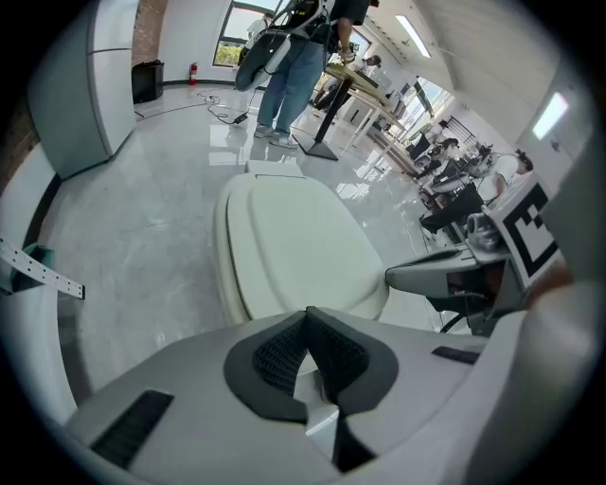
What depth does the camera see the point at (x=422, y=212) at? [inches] approx. 73.1 inches
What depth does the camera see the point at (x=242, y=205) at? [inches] approx. 5.9 inches
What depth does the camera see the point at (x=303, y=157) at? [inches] approx. 41.8 inches
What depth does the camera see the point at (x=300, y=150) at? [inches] approx. 44.0 inches
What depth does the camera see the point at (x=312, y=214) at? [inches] approx. 7.3 inches
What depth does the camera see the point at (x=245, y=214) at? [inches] approx. 5.8 inches
